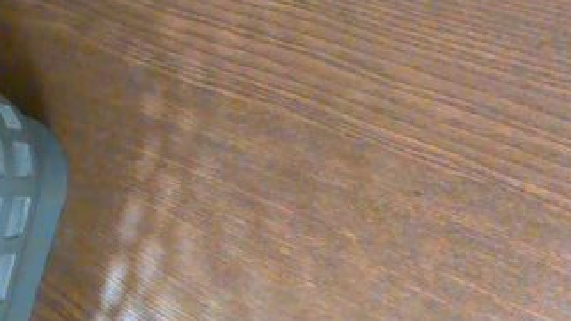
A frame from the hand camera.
**Find the distance between the point at x=39, y=156 and the camera. Answer in centimetres. Roughly is fine.**
30

**Work out how far the point at x=20, y=89 is from the camera's viewpoint. Answer in centimetres. Roughly is fine.**
35

**Find the distance between the point at x=18, y=316 and the camera. Answer in centimetres. Roughly is fine.**
32

**The point at x=18, y=316 to the point at x=174, y=29, how far, in centimetres? Roughly is fine.**
19

**How far from the camera would you say the point at x=174, y=29 is, in centimetres? Roughly is fine.**
32

**I need to know if the point at x=561, y=279 is closer than 30 cm to the camera.**
Yes.

**From the viewpoint of this shot, is the point at x=479, y=70 under 10 cm away?**
No.

